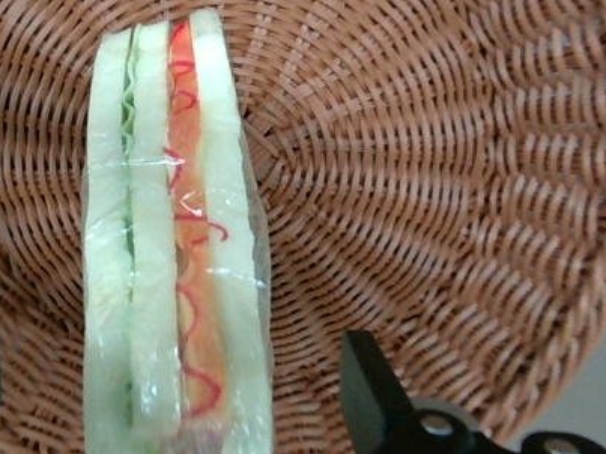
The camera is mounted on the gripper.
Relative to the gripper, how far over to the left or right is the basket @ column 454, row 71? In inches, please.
right 4.2 inches

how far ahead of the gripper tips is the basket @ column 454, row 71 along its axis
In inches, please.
3.1 inches

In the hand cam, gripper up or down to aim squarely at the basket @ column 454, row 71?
up

